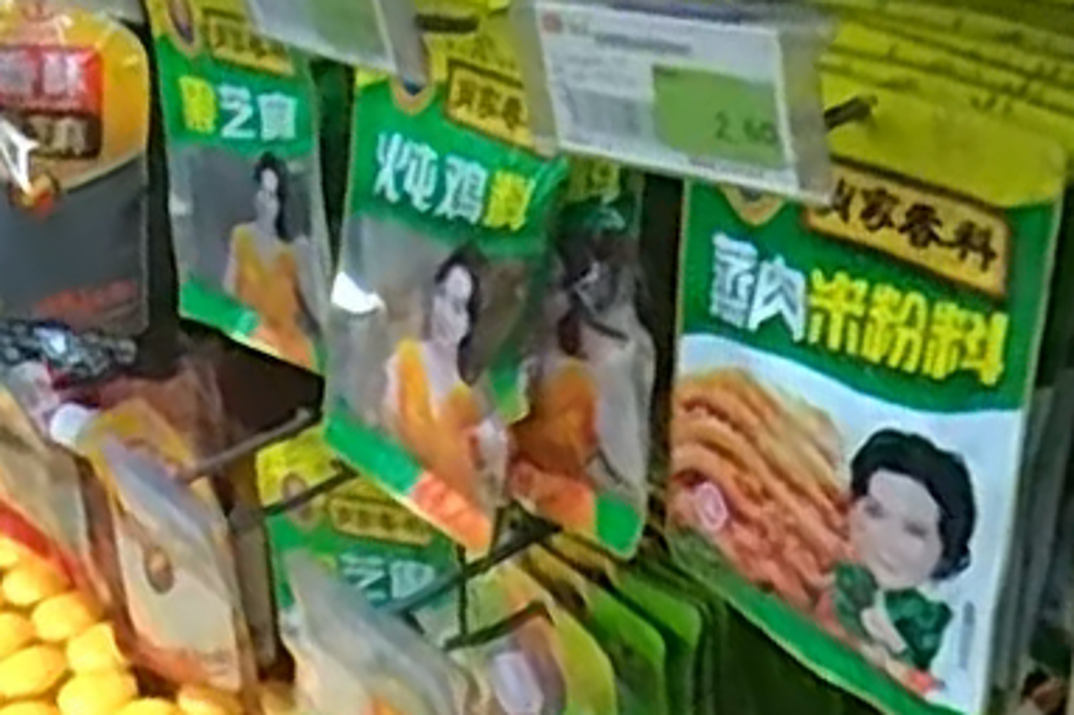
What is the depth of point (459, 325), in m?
0.565
